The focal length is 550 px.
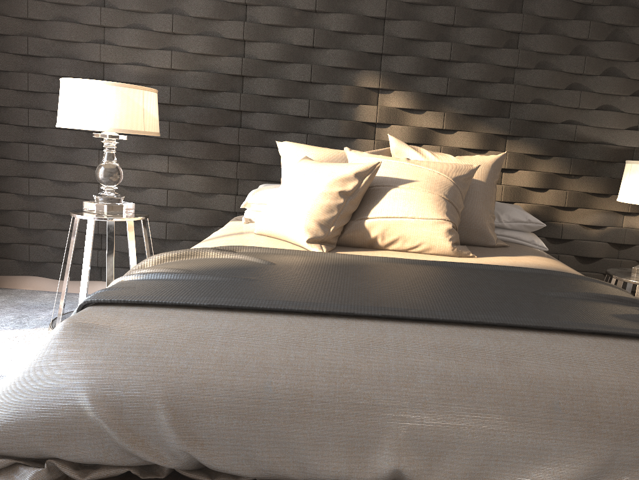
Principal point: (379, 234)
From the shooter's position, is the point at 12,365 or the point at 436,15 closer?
the point at 12,365

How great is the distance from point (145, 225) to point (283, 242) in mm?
922

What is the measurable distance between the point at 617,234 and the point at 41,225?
3492 millimetres

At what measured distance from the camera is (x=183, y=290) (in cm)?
150

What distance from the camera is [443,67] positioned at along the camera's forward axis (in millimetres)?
3251

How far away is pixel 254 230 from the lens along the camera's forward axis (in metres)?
2.62

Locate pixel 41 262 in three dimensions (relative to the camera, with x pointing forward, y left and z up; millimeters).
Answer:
(3320, 2047, -171)

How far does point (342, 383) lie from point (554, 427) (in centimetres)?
49

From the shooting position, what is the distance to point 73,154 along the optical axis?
3.23 m

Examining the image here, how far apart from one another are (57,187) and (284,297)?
8.07 feet

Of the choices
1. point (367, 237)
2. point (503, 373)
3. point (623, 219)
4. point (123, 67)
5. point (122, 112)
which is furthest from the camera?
point (623, 219)

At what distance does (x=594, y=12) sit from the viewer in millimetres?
3239

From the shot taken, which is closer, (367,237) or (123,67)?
(367,237)

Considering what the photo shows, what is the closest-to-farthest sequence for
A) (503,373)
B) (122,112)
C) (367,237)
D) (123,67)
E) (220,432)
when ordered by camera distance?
(220,432) < (503,373) < (367,237) < (122,112) < (123,67)

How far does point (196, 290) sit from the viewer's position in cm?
150

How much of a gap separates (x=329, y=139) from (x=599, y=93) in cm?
165

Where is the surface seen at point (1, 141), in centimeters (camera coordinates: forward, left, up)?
(321, 221, 54)

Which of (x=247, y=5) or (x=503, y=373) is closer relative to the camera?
(x=503, y=373)

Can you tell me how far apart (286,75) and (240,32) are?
1.12 ft

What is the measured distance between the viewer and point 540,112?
3.27 metres

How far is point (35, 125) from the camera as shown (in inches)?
125

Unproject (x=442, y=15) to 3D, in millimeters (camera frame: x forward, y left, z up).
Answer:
(3180, -362, 1264)

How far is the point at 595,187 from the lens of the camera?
11.0 feet
